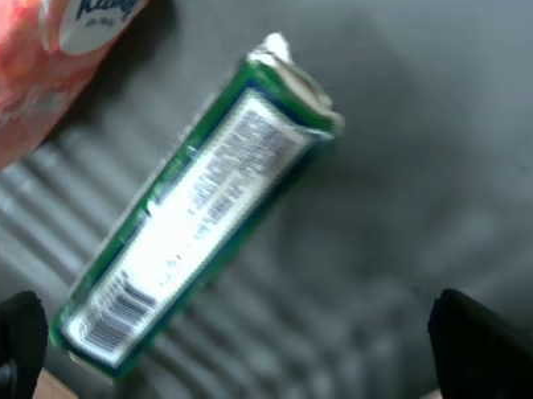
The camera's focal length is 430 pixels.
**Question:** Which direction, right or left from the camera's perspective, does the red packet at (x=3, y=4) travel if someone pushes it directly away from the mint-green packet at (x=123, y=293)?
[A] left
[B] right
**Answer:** [A]

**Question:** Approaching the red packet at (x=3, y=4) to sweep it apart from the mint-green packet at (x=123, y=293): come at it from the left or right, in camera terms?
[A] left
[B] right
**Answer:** [B]

